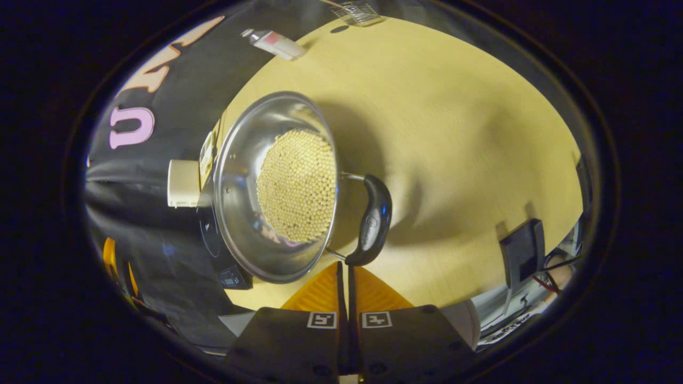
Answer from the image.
What's the distance to point (434, 244) from the camera position? Measure in millimeters. Number only. 164
depth from camera for the cooktop near (213, 245)
Measure in millimeters. Number only. 378
Tell me the distance from the viewpoint to the steel pot near (240, 186). Measure in millimeters. Number only. 272
From the steel pot near (240, 186), how far is the cooktop near (213, 245)? Measure in millimeters. Number only. 286
